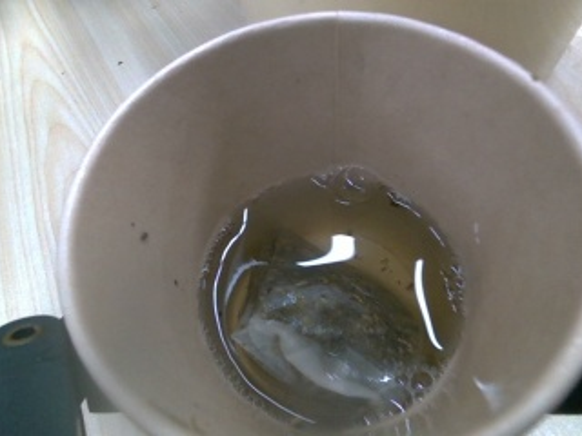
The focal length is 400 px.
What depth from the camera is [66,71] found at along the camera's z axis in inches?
8.48

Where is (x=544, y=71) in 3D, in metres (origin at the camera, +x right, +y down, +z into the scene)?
(0.096, -0.056, 0.151)

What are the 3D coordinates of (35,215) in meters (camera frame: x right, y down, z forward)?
(-0.109, -0.001, 0.166)

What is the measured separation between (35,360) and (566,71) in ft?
0.68

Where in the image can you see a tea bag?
[317, 342]

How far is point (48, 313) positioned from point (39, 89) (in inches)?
5.27

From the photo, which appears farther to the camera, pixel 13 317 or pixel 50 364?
pixel 13 317

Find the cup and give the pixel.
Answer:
(335,182)

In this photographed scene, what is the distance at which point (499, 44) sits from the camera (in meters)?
0.13

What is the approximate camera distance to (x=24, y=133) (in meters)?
0.19

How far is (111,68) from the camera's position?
8.30 inches

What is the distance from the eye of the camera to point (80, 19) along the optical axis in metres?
0.24

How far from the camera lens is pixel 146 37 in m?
0.22

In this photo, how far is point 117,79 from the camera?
205 millimetres

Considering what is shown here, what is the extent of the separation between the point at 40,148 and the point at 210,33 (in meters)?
0.10

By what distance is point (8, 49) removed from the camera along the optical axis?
23.5cm
